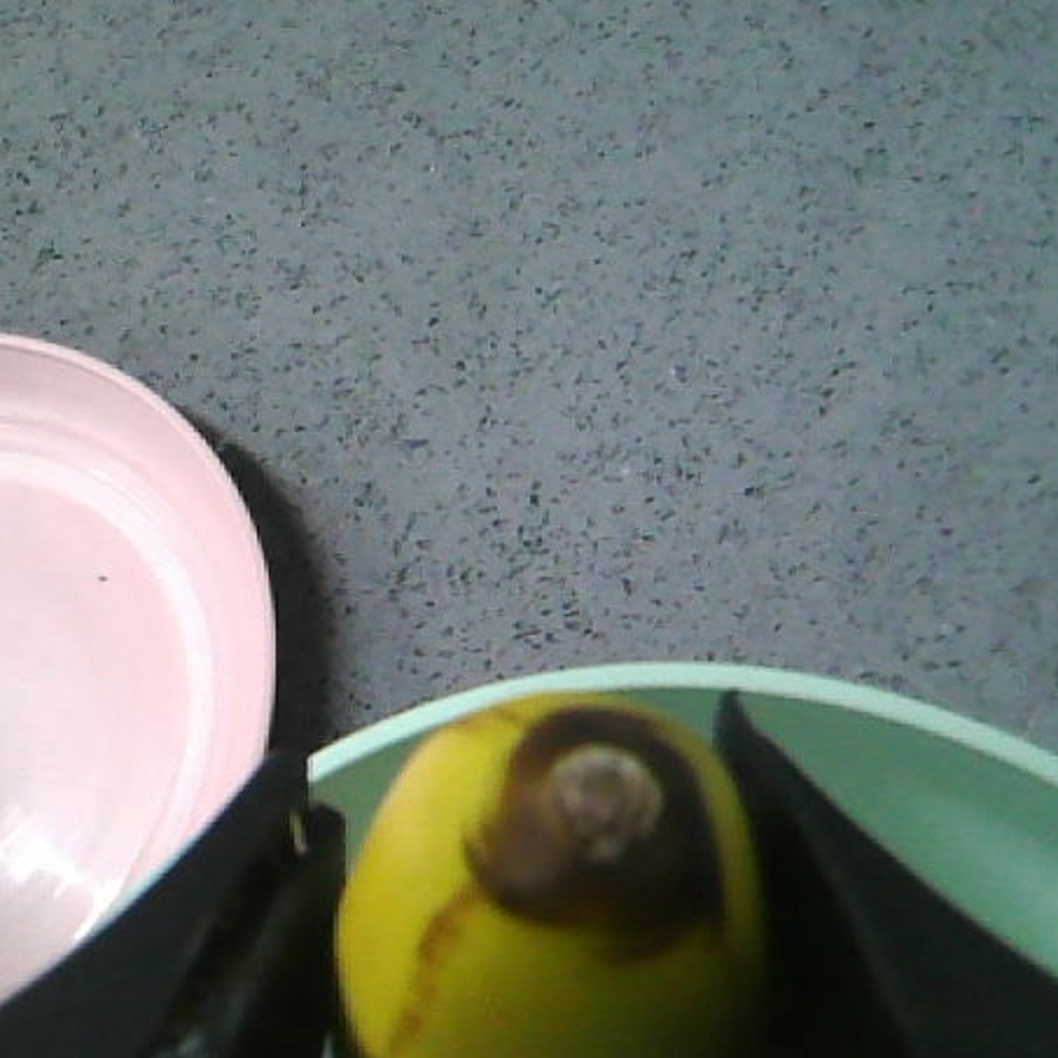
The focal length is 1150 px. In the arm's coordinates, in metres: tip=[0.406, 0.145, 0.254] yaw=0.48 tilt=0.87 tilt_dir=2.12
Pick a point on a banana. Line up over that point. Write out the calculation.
Banana: pixel (547, 940)
Spot straight below the gripper: (526, 832)
Gap right in the image ~ 0.004 m
Gap up in the image ~ -0.016 m
Image right, in the arm's axes = (cos(yaw), sin(yaw)) = (cos(0.48), sin(0.48)) = (0.887, 0.462)
Image up, in the arm's axes = (-sin(yaw), cos(yaw)) = (-0.462, 0.887)
Move = gap right * image right + gap up * image up = 0.004 * (0.887, 0.462) + (-0.016) * (-0.462, 0.887) = (0.011, -0.012) m
New position = tip + move = (0.406, 0.145) + (0.011, -0.012) = (0.417, 0.133) m
Length of the move = sqrt(0.011**2 + (-0.012)**2) = 0.016 m
Lined up to begin with (within 0.02 m)? 0.016 < 0.02, so yes
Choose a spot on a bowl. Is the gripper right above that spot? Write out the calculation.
Bowl: pixel (15, 596)
Spot straight below the gripper: (526, 832)
Gap right in the image ~ -0.134 m
Gap up in the image ~ 0.093 m
Image right, in the arm's axes = (cos(yaw), sin(yaw)) = (cos(0.48), sin(0.48)) = (0.887, 0.462)
Image up, in the arm's axes = (-sin(yaw), cos(yaw)) = (-0.462, 0.887)
Move = gap right * image right + gap up * image up = -0.134 * (0.887, 0.462) + 0.093 * (-0.462, 0.887) = (-0.162, 0.021) m
New position = tip + move = (0.406, 0.145) + (-0.162, 0.021) = (0.244, 0.166) m
Length of the move = sqrt((-0.162)**2 + 0.021**2) = 0.163 m
Lined up (within 0.02 m)? 0.163 >= 0.02, so no
